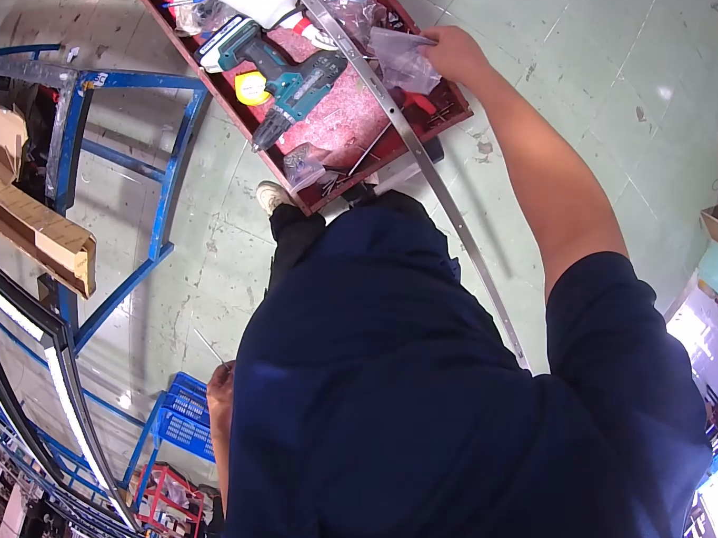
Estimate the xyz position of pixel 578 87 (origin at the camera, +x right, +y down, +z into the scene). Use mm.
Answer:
(971, -851, 1045)

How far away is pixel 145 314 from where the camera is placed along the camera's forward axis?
1.545 meters

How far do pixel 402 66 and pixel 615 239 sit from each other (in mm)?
412

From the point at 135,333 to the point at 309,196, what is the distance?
68.03 inches

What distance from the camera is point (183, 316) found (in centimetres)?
155.4

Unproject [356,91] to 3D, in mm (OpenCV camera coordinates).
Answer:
(-9, -331, 537)

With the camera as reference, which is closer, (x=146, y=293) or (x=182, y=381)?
(x=146, y=293)

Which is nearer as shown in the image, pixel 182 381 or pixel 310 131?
pixel 310 131

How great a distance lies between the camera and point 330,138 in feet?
1.893

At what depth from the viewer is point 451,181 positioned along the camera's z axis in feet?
4.170

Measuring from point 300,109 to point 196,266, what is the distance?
3.874 ft

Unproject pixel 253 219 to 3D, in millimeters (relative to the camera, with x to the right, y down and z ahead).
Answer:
(-453, -214, 1328)

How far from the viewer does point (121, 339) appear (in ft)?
5.428

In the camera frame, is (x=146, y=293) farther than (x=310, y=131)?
Yes

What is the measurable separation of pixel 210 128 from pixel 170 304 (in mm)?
938

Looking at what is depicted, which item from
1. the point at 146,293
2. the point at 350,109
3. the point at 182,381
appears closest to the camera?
the point at 350,109

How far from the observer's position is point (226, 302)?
1.542 metres

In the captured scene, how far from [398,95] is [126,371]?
2371 mm

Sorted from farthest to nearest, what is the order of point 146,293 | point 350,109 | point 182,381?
point 182,381
point 146,293
point 350,109

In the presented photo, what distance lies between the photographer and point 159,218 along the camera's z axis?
1111 mm

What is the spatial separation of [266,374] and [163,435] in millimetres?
2177

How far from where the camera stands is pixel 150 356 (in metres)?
1.693

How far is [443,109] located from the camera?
0.545m
